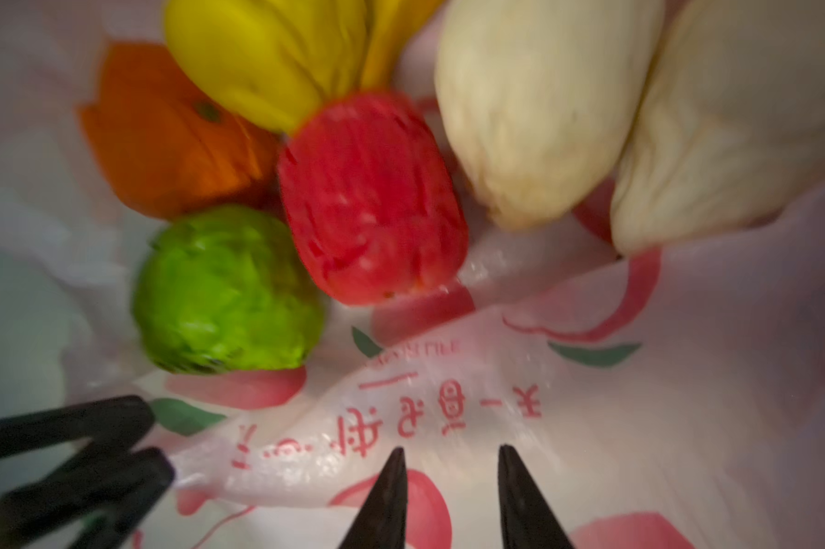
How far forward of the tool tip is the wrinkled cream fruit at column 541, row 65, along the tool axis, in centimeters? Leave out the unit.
3.3
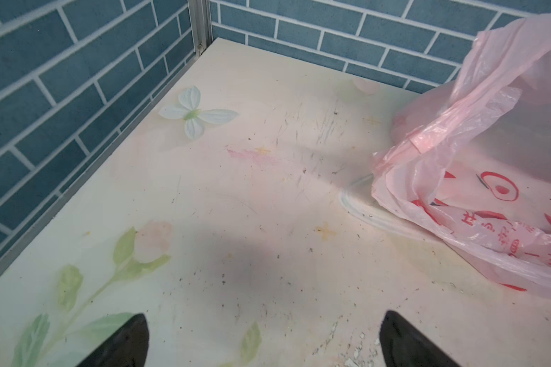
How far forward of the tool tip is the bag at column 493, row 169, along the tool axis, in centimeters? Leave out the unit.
26.8
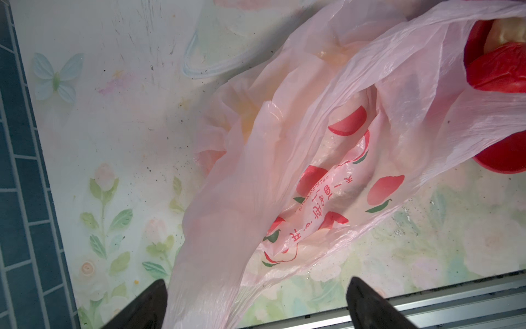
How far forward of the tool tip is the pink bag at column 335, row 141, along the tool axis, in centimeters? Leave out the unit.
20.6
